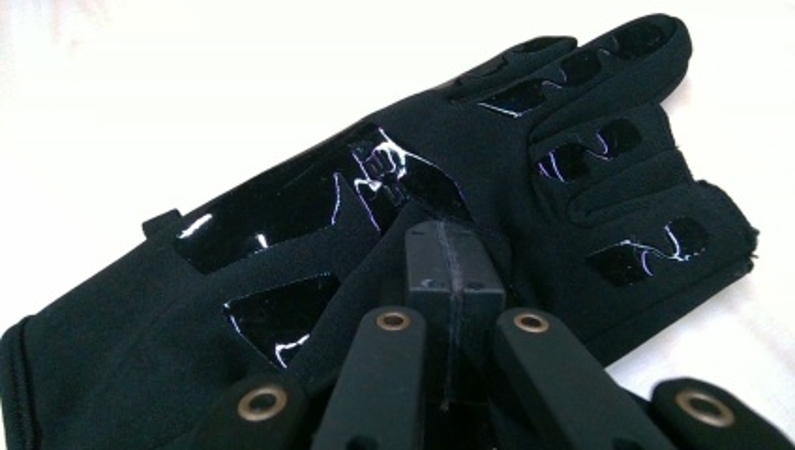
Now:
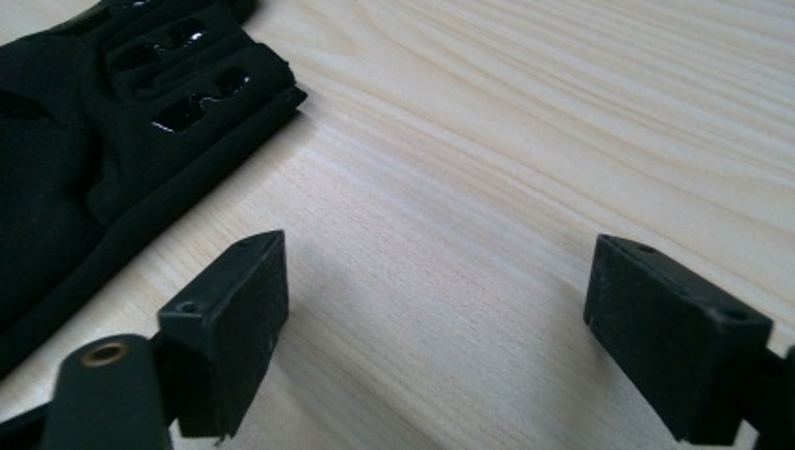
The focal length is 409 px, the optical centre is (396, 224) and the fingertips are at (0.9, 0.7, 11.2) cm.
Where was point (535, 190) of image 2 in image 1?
out of view
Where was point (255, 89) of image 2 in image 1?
[709, 256]
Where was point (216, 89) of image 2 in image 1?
[666, 242]
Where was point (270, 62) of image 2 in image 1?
[734, 224]
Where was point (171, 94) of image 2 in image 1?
[608, 229]
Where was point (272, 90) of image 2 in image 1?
[723, 260]
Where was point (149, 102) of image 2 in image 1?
[582, 230]
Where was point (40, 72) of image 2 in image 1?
[466, 152]
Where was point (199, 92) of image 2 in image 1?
[644, 240]
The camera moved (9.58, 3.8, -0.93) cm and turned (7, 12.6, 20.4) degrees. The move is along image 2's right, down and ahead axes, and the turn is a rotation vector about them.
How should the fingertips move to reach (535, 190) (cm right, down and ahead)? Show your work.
In image 1: out of view, so can't triangulate
Depth by eye ≈ 12.1 cm
Right of the camera = (x − centre x) × depth ÷ focal length = (535 − 396) × 12.1 ÷ 409 = 4.1 cm
Down from the camera = (y − centre y) × depth ÷ focal length = (190 − 224) × 12.1 ÷ 409 = -1.0 cm
From the fingertips = (right, down, depth) − fingertips = (4.1, -1.0, 12.1) − (0.9, 0.7, 11.2) = (3.2, -1.7, 0.9) cm
Would closing now pinch that exact spot? maybe
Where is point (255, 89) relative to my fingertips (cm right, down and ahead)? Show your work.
In image 1: (709, 256)
Lens distortion: small
With the camera's turn undone = (709, 256) rotated by (-7, -12.6, -20.4) degrees = (588, 215)
Shift in x = 588 − 255 = 333 px
Pixels from centre = 588 − 396 = 192 px
Depth = (focal length × move right − pixels from centre × move ahead) ÷ shift = (409 × 9.58 − 192 × (-0.93)) ÷ 333 = (3918.22 − (-178.56)) ÷ 333 = 4096.78 ÷ 333 = 12.3 cm
Right of the camera = (x − centre x) × depth ÷ focal length = (255 − 396) × 12.3 ÷ 409 = -4.2 cm
Down from the camera = (y − centre y) × depth ÷ focal length = (89 − 224) × 12.3 ÷ 409 = -4.1 cm
From the fingertips = (right, down, depth) − fingertips = (-4.2, -4.1, 12.3) − (0.9, 0.7, 11.2) = (-5.1, -4.8, 1.1) cm
Would closing now pinch that exact spot? no
